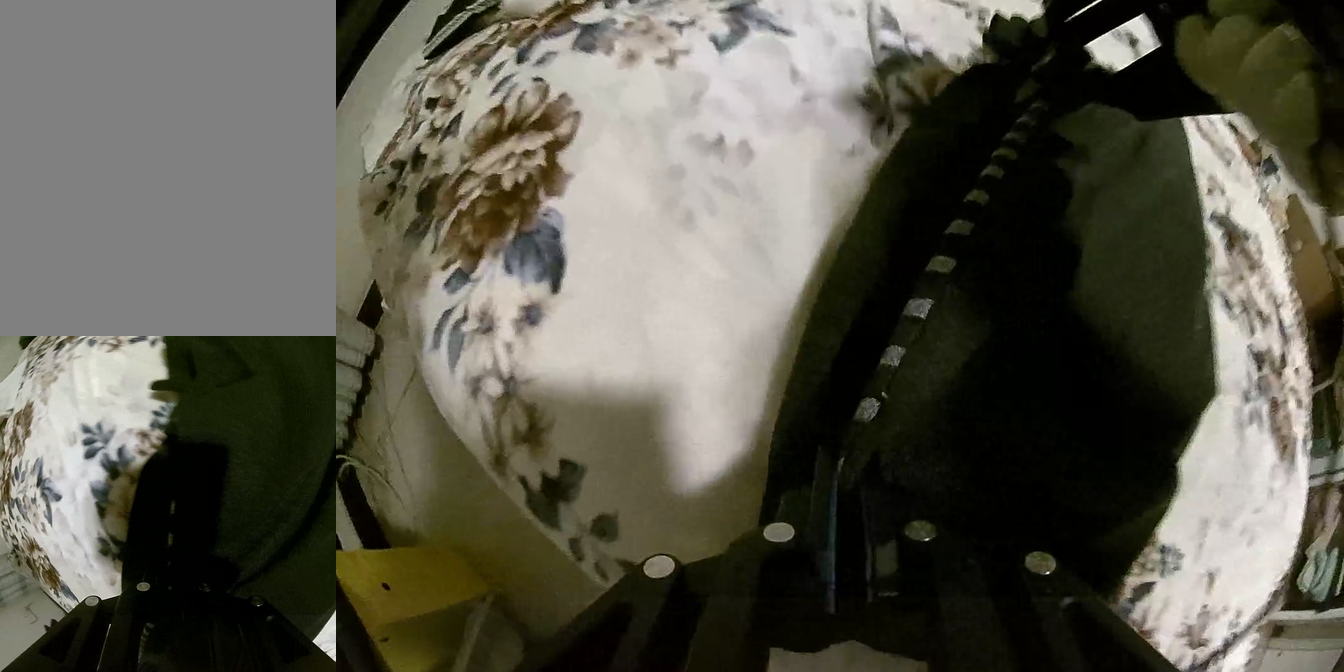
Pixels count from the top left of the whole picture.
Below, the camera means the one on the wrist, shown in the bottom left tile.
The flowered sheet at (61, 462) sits 21.2 cm from the camera.
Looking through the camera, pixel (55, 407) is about 20.9 cm away.
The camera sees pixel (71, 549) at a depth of 23.1 cm.
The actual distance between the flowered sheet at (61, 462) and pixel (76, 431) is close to 5.4 cm.
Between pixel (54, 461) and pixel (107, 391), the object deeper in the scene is pixel (54, 461).
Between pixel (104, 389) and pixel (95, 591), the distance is 30.6 cm.
